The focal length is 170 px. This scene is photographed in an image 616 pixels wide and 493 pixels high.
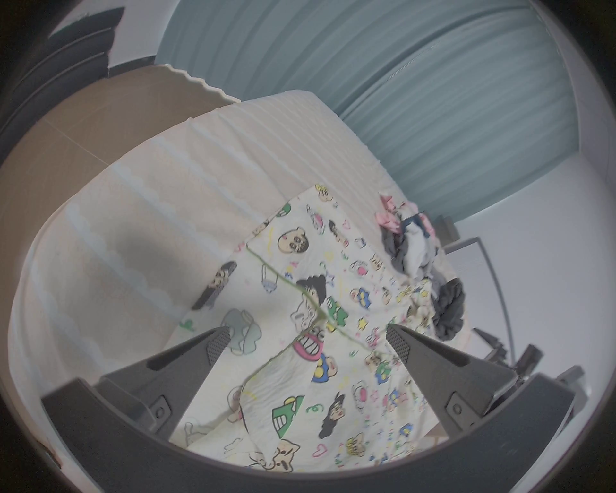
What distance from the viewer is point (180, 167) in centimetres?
17.7

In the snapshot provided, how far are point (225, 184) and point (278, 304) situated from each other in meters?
0.18

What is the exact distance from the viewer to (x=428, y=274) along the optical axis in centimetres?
57.0

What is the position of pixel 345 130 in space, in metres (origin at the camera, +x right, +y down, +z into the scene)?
(0.211, -0.642, 0.795)

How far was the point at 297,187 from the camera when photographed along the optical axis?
312mm

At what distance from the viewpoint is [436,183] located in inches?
49.76

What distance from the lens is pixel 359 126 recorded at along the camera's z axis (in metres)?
1.03

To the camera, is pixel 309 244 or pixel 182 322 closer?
pixel 182 322

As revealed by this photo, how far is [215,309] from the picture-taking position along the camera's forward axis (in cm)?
14.3

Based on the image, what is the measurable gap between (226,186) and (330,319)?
0.24m

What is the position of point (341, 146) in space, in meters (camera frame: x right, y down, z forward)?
(0.143, -0.410, 0.611)

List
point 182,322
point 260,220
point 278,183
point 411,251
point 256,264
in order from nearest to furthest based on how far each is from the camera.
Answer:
point 182,322
point 256,264
point 260,220
point 278,183
point 411,251

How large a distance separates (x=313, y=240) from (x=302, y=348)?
155 millimetres

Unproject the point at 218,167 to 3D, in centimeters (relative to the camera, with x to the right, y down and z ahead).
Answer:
(-13.3, -11.8, 21.6)

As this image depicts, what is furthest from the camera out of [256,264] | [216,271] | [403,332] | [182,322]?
[256,264]

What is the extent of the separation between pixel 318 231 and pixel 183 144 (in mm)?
257

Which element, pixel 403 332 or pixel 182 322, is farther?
pixel 182 322

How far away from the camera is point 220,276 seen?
0.16 meters

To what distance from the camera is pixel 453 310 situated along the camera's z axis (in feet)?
1.66

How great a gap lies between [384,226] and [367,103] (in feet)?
3.31

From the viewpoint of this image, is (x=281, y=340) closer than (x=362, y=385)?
Yes

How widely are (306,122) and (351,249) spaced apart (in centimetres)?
47.9

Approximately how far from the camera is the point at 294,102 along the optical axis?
533 millimetres
